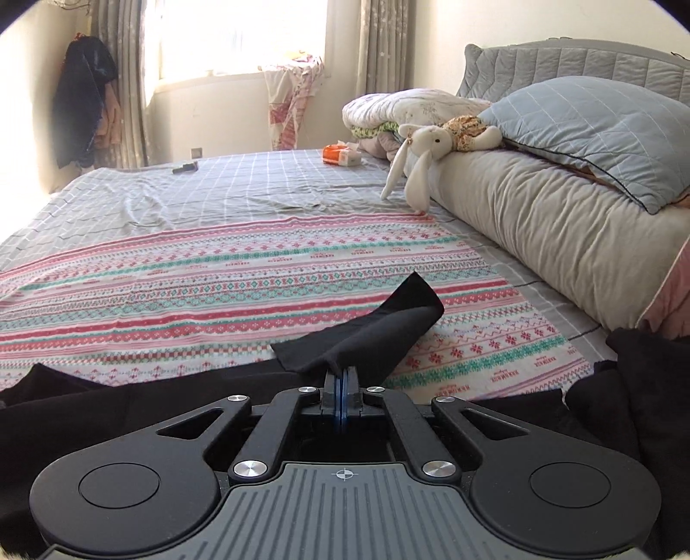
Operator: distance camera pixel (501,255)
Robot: 0.569 m
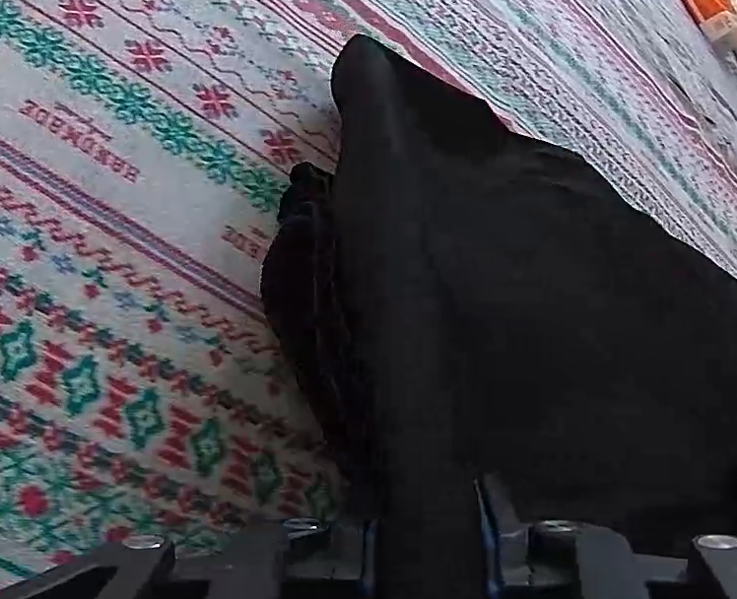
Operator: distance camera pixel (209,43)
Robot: 0.254 m
